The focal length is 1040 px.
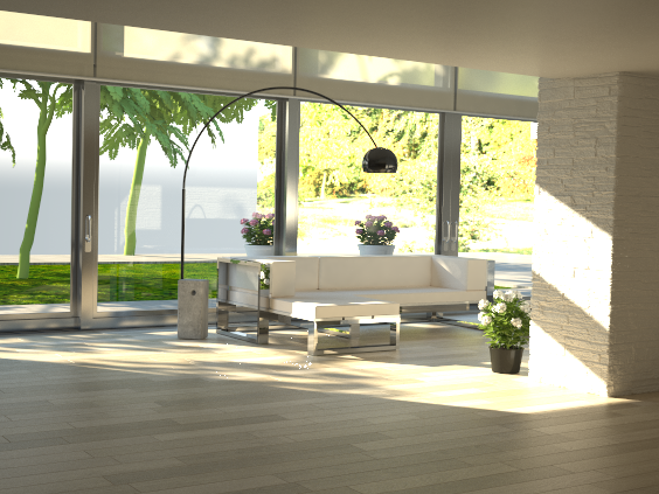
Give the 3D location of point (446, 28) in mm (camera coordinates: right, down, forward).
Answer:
(547, -1016, 4804)

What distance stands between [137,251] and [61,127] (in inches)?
47.7

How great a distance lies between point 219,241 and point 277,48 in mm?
1824

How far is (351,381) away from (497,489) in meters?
2.51

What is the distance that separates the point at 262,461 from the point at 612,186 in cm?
288

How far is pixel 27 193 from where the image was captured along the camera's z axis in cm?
856

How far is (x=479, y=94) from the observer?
10.7 m

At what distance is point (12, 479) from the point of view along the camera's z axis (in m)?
4.16

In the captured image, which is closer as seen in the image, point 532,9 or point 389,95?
point 532,9

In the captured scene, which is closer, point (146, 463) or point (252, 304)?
point (146, 463)

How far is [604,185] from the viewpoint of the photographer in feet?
20.3

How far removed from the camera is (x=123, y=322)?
891 cm

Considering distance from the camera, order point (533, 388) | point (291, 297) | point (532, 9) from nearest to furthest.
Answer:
point (532, 9) < point (533, 388) < point (291, 297)

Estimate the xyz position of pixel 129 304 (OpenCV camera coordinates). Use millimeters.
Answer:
(-1715, 491, 8965)

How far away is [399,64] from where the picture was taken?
10133 millimetres

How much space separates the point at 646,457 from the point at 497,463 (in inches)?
28.8

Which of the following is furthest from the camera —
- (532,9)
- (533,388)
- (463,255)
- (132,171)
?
(463,255)

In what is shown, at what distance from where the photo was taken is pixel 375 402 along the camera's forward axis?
589 centimetres

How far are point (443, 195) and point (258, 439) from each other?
236 inches

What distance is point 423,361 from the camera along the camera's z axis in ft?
24.5

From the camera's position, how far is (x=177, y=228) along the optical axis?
9.17 m

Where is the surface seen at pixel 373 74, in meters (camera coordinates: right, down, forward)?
(0.42, -1.67, 9.99)
